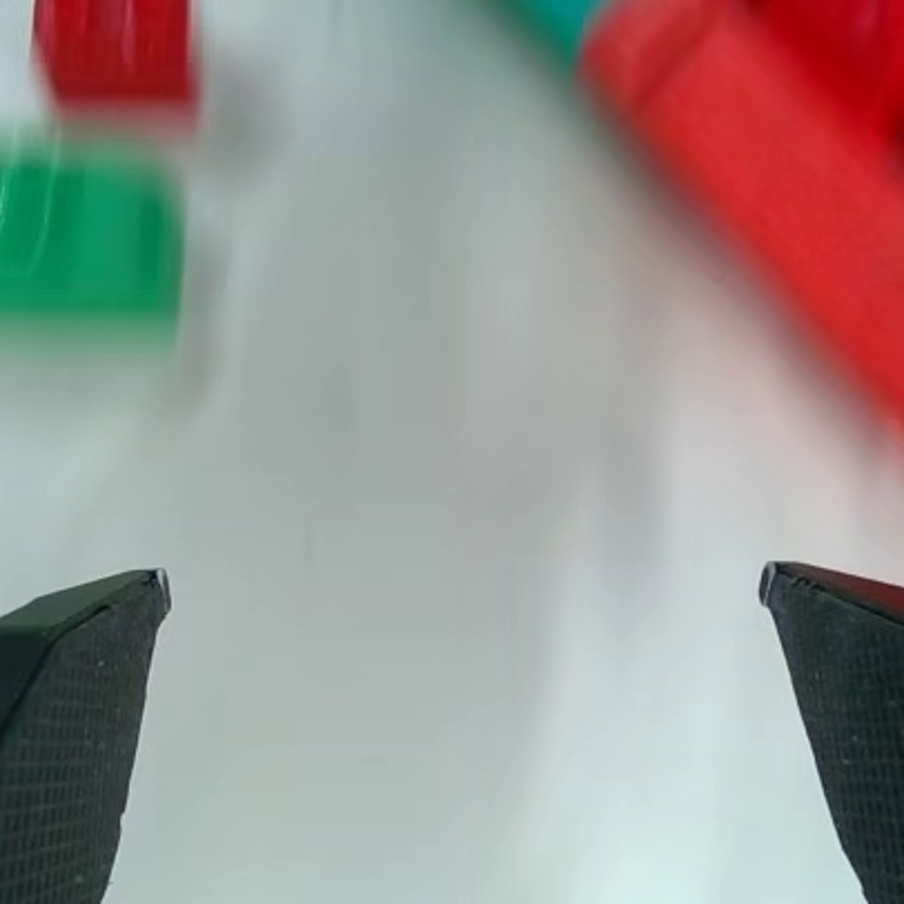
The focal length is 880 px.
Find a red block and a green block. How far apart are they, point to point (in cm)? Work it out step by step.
Red block: pixel (112, 47), depth ≈ 17.7 cm
Green block: pixel (36, 226), depth ≈ 16.7 cm
Difference in the image plane ≈ 4.2 cm
Depth difference = 17.7 − 16.7 = 1.0 cm
Total distance = √(difference in the image plane² + depth difference²) = √(4.2² + 1.0²) = 4.3 cm
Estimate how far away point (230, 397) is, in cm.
18.2
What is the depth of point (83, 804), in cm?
7.8
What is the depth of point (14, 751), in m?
0.065
